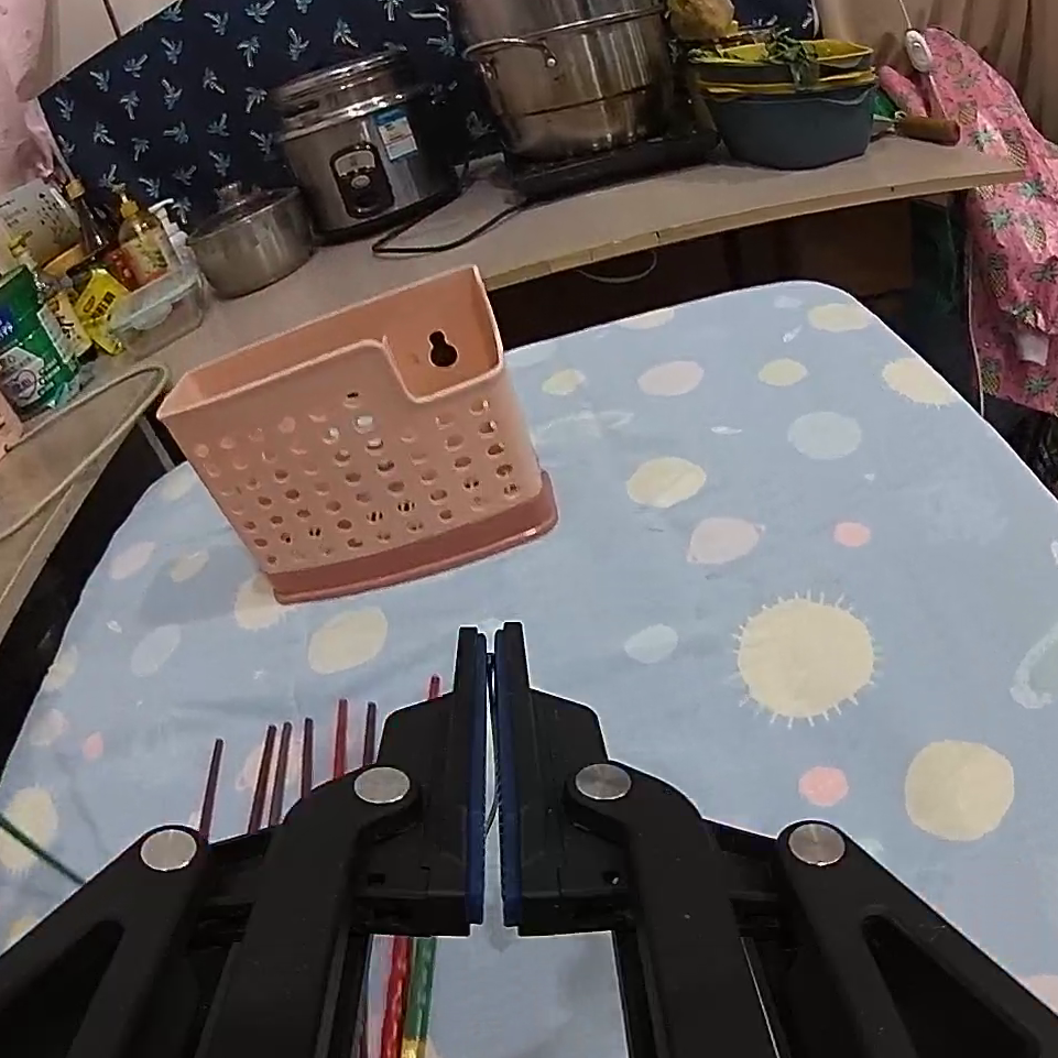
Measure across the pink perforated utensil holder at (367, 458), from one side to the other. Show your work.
True size ≈ 16.1 cm
Edge pixels: (311, 321), (401, 582)
Size in pixels = √((401 - 311)² + (582 - 321)²) = 276 px
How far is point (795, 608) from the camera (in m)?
0.293
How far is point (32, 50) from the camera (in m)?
0.903
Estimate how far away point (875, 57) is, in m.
0.866
